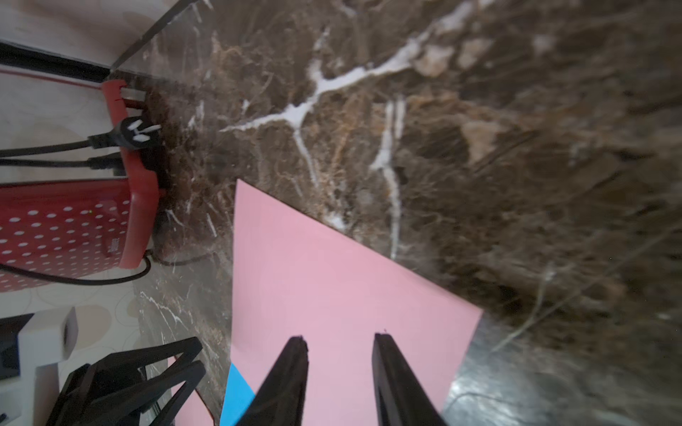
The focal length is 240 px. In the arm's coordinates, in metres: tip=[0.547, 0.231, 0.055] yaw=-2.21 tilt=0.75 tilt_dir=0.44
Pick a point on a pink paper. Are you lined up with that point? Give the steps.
Pink paper: at (318, 289)
Going straight down, the gripper lands at: (386, 308)
Offset right in the image ≈ -0.049 m
Offset up in the image ≈ -0.004 m
Image right, in the arm's axes = (cos(yaw), sin(yaw)) = (cos(-2.21), sin(-2.21)) = (-0.597, -0.803)
Image up, in the arm's axes = (-sin(yaw), cos(yaw)) = (0.803, -0.597)
Move = offset right × image right + offset up × image up = -0.049 × (-0.597, -0.803) + (-0.004) × (0.803, -0.597) = (0.026, 0.042) m
Target = tip + move = (0.547, 0.231) + (0.026, 0.042) = (0.573, 0.273) m
Distance to move = √(0.026² + 0.042²) = 0.049 m
Lined up (within 0.02 m)? 0.049 ≥ 0.02, so no
